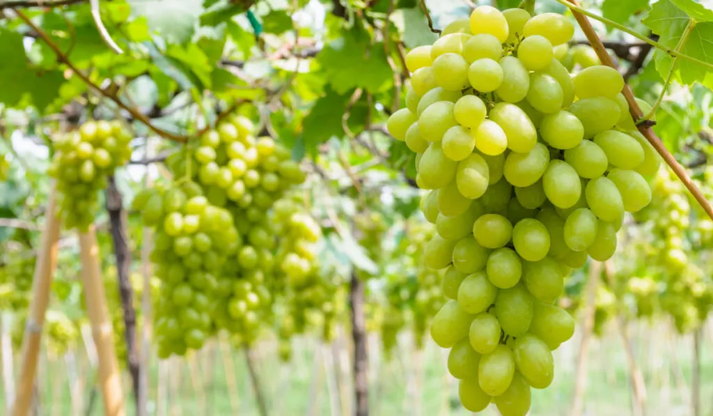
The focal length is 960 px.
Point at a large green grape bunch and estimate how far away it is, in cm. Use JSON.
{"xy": [187, 262], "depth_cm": 119.2}
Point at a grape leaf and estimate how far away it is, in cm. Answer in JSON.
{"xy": [356, 64], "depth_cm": 109.4}
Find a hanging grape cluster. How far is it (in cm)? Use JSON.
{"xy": [86, 168], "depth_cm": 127.9}
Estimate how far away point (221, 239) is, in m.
1.206
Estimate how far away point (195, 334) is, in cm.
119.5
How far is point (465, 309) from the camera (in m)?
0.739
